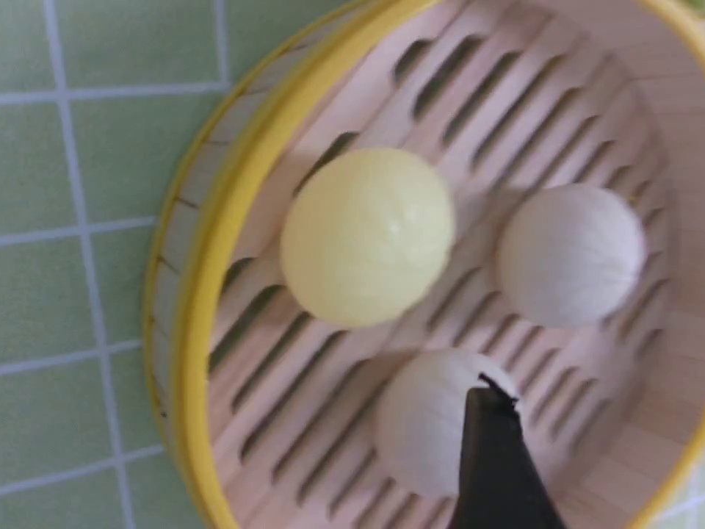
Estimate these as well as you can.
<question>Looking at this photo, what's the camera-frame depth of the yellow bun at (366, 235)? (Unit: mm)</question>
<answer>212 millimetres</answer>
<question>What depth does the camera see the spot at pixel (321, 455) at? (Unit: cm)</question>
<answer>24.0 centimetres</answer>
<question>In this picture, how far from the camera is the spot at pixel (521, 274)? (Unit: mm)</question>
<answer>238 millimetres</answer>
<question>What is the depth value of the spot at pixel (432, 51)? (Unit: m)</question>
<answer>0.224 metres</answer>
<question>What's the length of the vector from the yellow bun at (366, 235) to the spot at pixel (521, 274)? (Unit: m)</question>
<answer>0.063 metres</answer>
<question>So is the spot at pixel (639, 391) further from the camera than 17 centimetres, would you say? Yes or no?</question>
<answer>yes</answer>
